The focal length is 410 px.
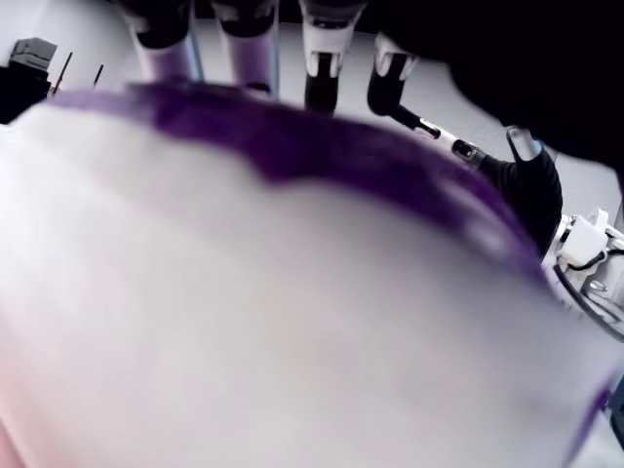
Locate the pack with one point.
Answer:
[245,293]

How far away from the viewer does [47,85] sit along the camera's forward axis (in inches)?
142.61
